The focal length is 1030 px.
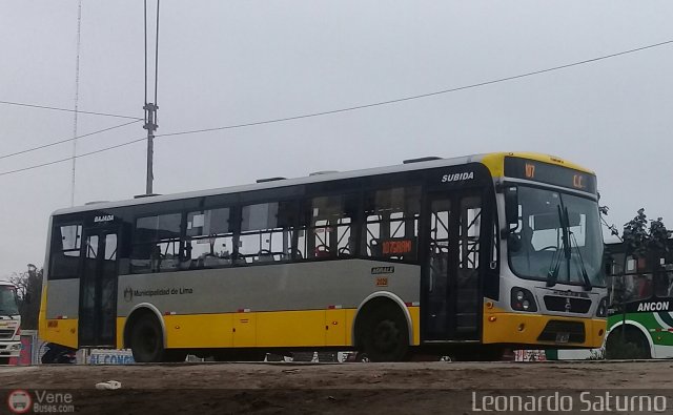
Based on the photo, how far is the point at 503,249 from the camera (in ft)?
47.8

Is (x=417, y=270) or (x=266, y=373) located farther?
(x=417, y=270)

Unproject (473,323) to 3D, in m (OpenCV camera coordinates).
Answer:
(1.95, 1.65, 14.67)

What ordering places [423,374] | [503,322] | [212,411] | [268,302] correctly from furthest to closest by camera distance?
[268,302] > [503,322] > [423,374] > [212,411]

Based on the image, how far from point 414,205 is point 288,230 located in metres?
2.58

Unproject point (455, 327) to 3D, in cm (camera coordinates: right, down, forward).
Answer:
(172, 173, 1490)

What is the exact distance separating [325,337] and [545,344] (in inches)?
142

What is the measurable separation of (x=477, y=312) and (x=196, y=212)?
6476mm

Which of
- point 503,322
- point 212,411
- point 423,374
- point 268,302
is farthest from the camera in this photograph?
point 268,302

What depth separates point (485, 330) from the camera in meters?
14.5

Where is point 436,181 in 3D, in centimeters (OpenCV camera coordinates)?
(151, -39, 1548)

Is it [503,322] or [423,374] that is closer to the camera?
[423,374]

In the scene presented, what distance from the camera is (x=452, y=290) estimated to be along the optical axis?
15.0 meters

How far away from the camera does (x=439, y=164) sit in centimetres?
1558

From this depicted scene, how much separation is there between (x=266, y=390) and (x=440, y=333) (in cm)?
556

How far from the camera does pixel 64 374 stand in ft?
45.6

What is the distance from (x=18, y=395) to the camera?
11164 mm

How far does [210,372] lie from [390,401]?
14.5 feet

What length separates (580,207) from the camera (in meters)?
15.8

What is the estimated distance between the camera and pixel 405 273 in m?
15.5

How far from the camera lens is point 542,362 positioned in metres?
13.3

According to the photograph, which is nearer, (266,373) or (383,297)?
(266,373)

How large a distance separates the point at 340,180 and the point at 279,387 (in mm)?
7096
